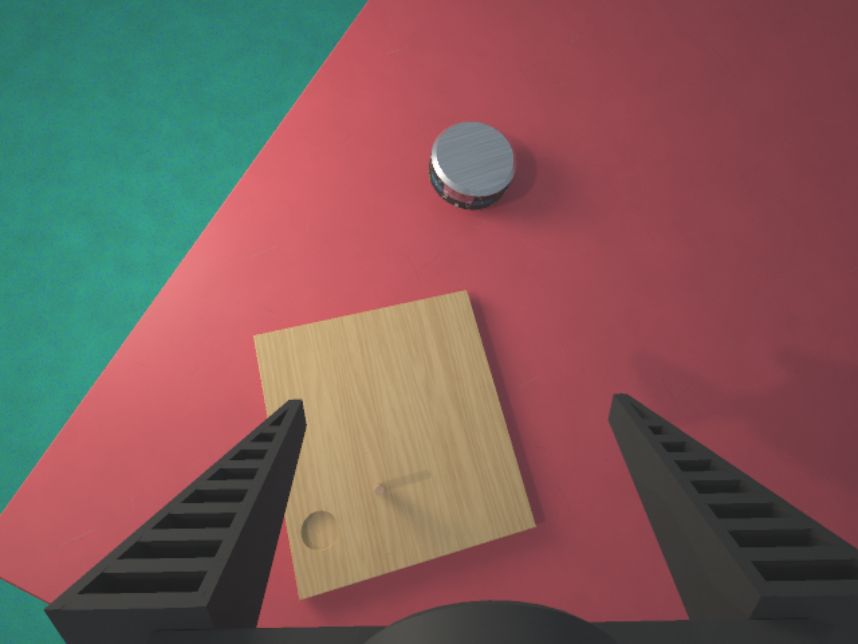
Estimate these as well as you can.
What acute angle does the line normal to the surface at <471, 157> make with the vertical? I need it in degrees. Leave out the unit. 0
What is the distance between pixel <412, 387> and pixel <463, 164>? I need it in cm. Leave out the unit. 21.9
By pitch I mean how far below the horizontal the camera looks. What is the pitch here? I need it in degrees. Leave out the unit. 73
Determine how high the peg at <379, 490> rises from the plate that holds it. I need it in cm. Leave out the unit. 4.1
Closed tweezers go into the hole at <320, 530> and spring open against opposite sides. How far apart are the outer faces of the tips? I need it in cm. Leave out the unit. 3.0
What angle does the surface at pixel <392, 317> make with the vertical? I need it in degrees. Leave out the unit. 90
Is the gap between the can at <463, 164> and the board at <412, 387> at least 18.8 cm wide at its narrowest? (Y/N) N
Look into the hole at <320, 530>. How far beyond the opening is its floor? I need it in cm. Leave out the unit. 0.5
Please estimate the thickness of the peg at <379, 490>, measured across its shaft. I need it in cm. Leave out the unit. 0.7
